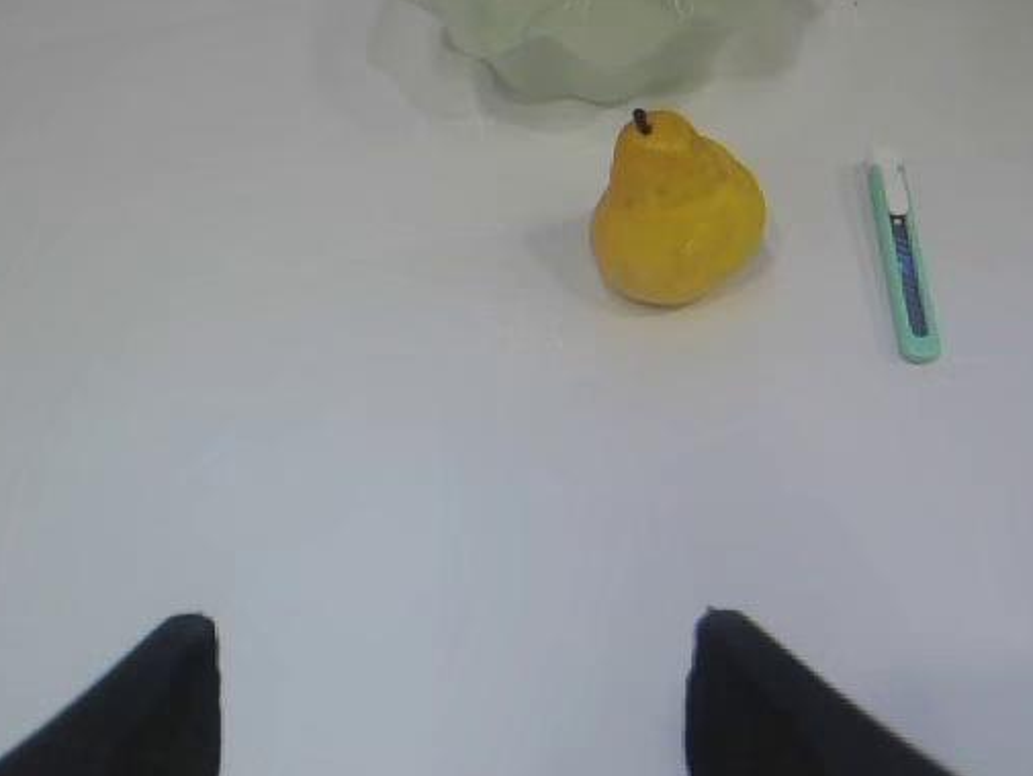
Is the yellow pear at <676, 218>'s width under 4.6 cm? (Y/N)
N.

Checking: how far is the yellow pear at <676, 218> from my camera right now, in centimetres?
41.4 cm.

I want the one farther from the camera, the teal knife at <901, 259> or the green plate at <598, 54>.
The green plate.

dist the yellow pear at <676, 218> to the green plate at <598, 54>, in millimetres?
214 mm.

